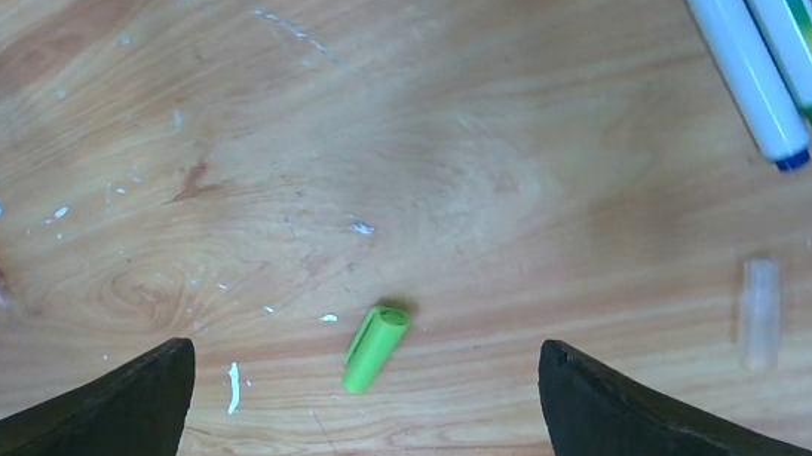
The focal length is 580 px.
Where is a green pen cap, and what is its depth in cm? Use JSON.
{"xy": [385, 324], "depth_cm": 20.1}
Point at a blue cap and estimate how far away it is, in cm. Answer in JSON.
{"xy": [794, 162], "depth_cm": 13.8}
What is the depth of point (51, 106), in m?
0.217
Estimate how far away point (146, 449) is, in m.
0.118
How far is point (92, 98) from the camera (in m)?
0.209
